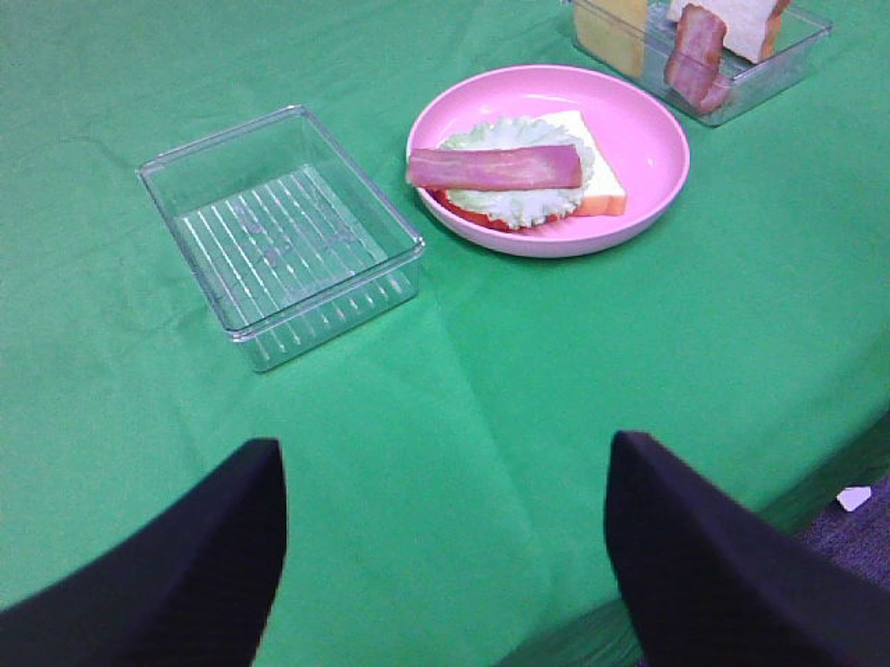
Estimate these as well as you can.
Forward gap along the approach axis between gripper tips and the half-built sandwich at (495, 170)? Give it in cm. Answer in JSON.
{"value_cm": 39.9}

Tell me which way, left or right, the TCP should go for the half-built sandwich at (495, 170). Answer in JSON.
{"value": "right"}

